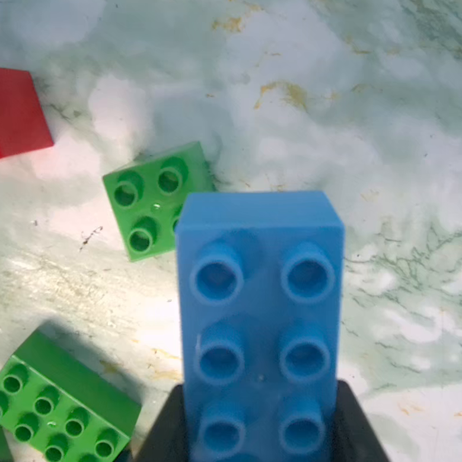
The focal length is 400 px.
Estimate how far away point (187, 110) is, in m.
0.175
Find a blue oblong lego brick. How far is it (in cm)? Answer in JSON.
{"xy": [263, 317], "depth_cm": 7.7}
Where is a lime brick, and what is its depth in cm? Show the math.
Pixel: (49, 399)
Edges: (3, 368), (118, 453)
Span in the image = √((118 - 3)² + (453 - 368)²) = 143 px
Real span ≈ 6.1 cm
Distance from the camera = focal length · real span / span in the image = 400 · 6.1 / 143 = 17.1 cm
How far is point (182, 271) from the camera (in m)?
0.076
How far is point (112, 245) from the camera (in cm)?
18.6
